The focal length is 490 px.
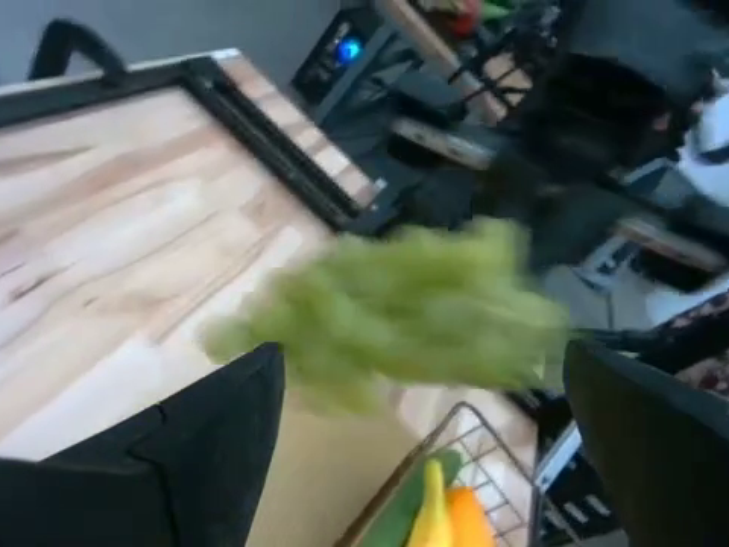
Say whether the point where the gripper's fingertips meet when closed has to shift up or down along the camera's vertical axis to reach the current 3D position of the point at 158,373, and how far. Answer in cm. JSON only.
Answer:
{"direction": "down", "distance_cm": 6.7}

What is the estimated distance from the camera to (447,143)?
0.798 ft

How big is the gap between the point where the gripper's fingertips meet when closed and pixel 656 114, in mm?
165

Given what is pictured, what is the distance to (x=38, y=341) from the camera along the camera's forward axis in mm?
387

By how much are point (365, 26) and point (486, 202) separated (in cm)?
264.8

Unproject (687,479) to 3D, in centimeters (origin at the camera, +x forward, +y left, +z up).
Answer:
(6.8, -4.6, -2.9)

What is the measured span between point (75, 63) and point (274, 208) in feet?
0.914

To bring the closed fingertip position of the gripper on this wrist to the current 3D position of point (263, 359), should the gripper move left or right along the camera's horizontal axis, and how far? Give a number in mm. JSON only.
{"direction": "left", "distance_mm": 33}

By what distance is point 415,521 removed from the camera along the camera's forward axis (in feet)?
1.250

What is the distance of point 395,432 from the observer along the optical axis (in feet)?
1.848

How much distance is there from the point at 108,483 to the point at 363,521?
471mm

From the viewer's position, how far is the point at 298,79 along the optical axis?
8.743 feet

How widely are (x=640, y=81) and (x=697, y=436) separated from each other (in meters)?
0.170

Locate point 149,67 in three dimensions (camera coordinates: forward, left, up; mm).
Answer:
(630, 272, 261)

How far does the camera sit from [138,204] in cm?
52.5

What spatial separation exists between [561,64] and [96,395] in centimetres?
39.3

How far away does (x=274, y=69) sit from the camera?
8.762ft

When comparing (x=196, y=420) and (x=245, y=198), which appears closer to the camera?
(x=196, y=420)

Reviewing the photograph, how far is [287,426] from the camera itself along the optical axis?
479 millimetres

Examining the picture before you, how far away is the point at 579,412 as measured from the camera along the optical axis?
98 millimetres

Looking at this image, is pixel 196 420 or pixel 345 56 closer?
pixel 196 420

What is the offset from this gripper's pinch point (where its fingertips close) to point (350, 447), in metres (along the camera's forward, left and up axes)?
(0.401, 0.028, -0.161)

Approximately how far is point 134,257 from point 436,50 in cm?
162.8

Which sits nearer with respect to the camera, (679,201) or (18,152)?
(679,201)

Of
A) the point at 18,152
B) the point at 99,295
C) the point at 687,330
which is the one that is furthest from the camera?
the point at 687,330

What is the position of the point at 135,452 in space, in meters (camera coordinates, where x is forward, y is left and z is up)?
(0.061, 0.028, -0.022)

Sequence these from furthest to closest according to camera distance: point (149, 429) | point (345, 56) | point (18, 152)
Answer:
point (345, 56), point (18, 152), point (149, 429)
